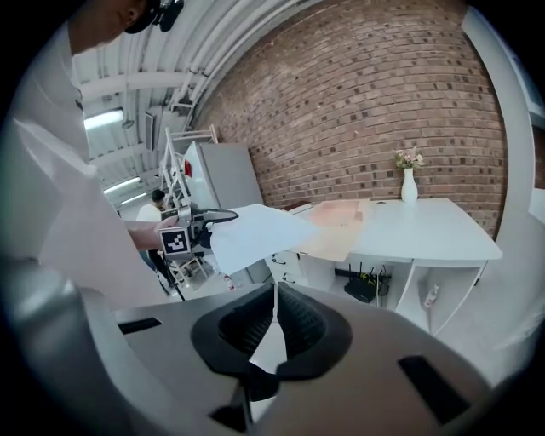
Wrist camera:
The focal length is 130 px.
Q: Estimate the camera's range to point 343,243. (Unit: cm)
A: 49.3 centimeters.
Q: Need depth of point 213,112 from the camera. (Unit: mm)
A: 1571 millimeters.
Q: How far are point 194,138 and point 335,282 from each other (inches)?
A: 98.4 inches.
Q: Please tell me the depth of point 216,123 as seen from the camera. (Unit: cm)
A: 160.6 centimeters.
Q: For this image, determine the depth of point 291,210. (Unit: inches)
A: 42.0 inches.
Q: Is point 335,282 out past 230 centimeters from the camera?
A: Nope.
